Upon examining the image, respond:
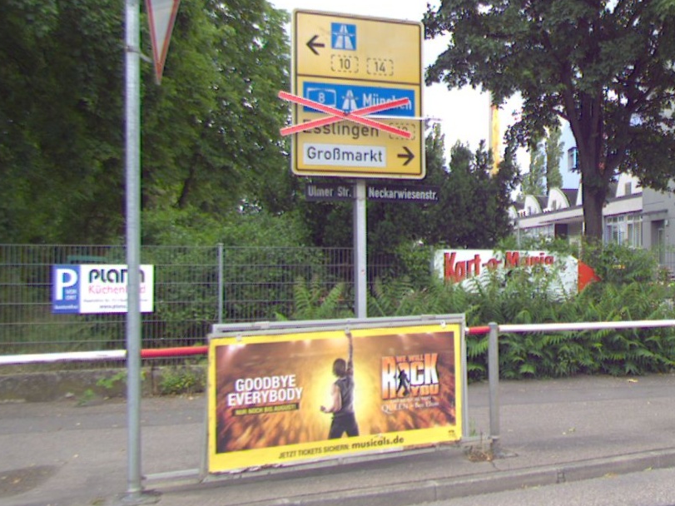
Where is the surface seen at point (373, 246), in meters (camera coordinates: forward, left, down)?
(9.94, -0.44, -0.07)

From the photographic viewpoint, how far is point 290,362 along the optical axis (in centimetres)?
570

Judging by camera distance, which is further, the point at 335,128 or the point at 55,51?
the point at 55,51

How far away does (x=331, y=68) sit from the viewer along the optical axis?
919cm

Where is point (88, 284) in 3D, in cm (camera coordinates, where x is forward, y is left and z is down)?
(955, 263, 33)

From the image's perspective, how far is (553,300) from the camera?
10341 mm

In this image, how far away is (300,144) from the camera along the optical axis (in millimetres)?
9113

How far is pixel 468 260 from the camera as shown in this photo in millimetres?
10242

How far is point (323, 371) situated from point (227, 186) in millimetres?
29321

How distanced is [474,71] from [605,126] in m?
3.10

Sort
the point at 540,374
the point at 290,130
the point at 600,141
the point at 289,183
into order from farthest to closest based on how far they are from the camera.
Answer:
the point at 600,141
the point at 289,183
the point at 540,374
the point at 290,130

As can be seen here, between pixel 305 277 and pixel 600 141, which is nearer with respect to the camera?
pixel 305 277

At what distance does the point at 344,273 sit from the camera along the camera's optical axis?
1046cm

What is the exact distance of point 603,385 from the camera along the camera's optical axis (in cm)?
920

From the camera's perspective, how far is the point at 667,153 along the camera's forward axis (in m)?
12.3

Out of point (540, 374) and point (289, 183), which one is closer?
point (540, 374)

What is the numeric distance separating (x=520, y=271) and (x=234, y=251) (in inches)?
139

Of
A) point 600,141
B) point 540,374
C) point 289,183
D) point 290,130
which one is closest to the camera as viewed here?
point 290,130

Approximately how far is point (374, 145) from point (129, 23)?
4213mm

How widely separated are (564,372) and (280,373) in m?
5.32

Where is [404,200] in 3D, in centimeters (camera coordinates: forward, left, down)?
(986, -80, -60)

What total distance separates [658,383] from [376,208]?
13.0ft

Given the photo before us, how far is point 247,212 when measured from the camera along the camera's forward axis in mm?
10866
